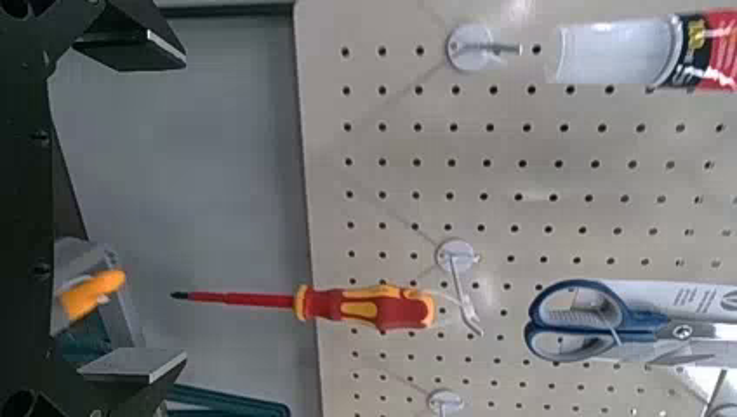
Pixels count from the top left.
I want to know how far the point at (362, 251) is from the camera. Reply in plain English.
The point at (362, 251) sits about 13.8 inches away.
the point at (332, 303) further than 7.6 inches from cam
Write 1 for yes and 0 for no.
1
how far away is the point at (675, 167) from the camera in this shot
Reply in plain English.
That's 11.8 inches.
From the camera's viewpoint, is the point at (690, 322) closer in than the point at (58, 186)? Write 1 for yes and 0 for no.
1
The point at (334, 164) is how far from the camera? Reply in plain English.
Roughly 12.8 inches.
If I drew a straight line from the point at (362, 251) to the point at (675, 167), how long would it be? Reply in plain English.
Somewhere around 10.5 inches.
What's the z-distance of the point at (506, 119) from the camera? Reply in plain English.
11.8 inches from the camera.
